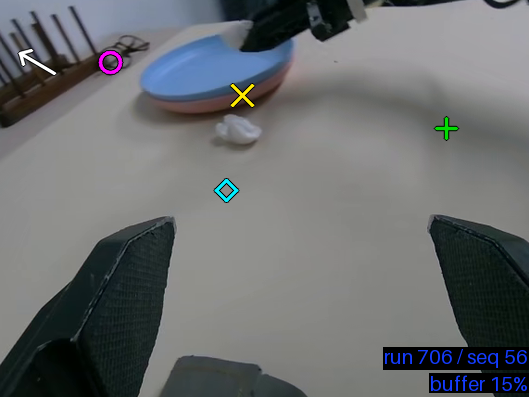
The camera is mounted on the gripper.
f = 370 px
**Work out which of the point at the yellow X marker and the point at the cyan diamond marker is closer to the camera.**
the point at the cyan diamond marker

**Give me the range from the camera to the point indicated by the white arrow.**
606 millimeters

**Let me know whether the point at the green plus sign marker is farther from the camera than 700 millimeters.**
no

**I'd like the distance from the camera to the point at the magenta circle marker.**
620 millimeters

